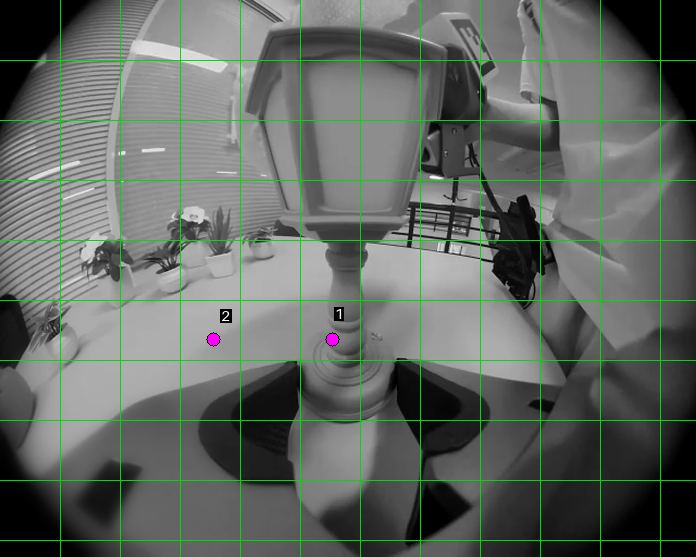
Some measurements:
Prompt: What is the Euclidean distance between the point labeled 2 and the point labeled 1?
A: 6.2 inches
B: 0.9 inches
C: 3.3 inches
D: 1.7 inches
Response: A

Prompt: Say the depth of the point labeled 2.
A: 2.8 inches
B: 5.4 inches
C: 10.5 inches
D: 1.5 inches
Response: B

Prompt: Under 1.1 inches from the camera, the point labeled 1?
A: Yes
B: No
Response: B

